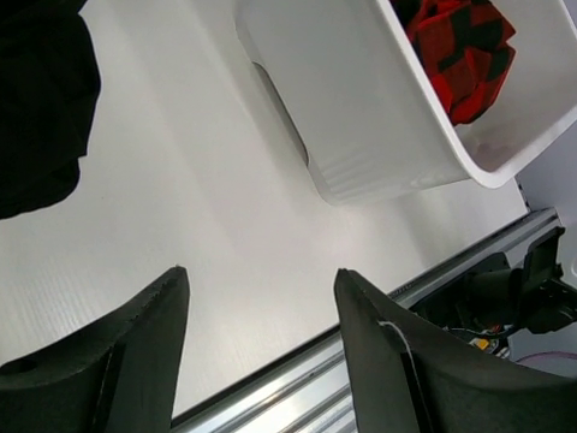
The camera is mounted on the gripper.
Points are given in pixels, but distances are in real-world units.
Checking: how far is the spot at (192, 310) from the spot at (100, 288)?
=> About 73 millimeters
Which is the more distant of the spot at (422, 270) and the spot at (192, 310)?
=> The spot at (422, 270)
the depth at the spot at (440, 75)?
=> About 433 millimeters
Give me the depth of the spot at (212, 327).
=> About 368 millimeters
The spot at (422, 270) and the spot at (440, 75): distance?
=> About 220 millimeters
i need the depth for the spot at (0, 230)
=> About 296 millimeters
Between the spot at (100, 288) and the spot at (255, 144), what's closest to the camera?
=> The spot at (100, 288)
Please give distance of the spot at (212, 327) from the spot at (0, 230).
=> About 166 millimeters
